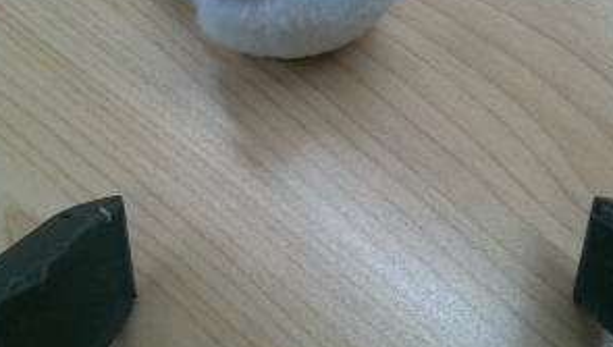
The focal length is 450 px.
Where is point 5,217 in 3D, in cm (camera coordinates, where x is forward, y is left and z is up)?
(10.6, 7.1, -1.0)

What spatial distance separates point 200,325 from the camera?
94 mm

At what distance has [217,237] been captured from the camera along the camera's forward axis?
0.337ft

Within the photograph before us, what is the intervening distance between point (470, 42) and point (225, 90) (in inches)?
2.77

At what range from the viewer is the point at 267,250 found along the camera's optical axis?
0.332 feet

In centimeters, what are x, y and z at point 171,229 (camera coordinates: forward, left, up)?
(10.4, 3.1, -1.3)

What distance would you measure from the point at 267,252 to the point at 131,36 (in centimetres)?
7.7

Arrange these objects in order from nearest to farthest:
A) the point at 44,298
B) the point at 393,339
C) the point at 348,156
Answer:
the point at 44,298 < the point at 393,339 < the point at 348,156

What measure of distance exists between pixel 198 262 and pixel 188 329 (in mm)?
14

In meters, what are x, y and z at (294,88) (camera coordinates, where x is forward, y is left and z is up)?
(0.122, 0.003, 0.023)

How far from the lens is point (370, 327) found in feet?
0.305

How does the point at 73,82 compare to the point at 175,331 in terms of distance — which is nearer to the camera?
the point at 175,331

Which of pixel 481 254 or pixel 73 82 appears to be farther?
pixel 73 82

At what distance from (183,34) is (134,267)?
0.226 feet

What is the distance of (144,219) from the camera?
4.14 inches

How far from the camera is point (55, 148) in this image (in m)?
0.115

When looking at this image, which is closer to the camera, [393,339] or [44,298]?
[44,298]

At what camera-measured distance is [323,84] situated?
4.82 inches

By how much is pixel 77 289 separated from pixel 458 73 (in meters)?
0.104

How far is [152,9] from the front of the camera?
13.7 centimetres

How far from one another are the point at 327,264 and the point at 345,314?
0.45 inches

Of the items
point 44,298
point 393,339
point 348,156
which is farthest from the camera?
point 348,156

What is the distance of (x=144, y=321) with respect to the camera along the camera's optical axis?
94mm
